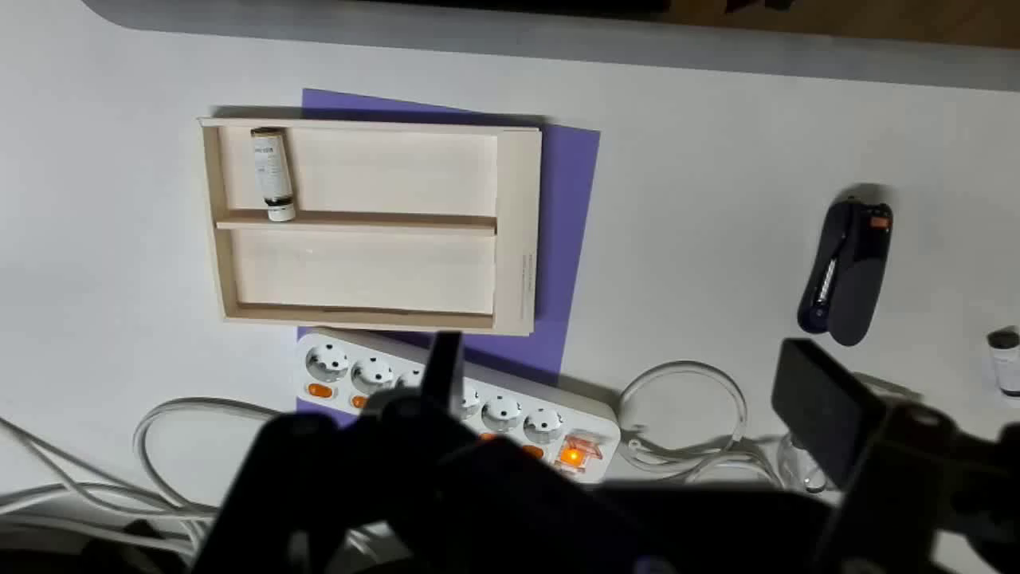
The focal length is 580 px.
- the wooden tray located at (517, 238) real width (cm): 18.4
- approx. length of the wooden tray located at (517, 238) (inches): 11.4
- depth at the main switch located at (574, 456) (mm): 569
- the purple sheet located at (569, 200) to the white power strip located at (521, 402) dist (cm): 19.3
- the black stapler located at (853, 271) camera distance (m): 0.513
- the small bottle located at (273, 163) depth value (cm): 49.8
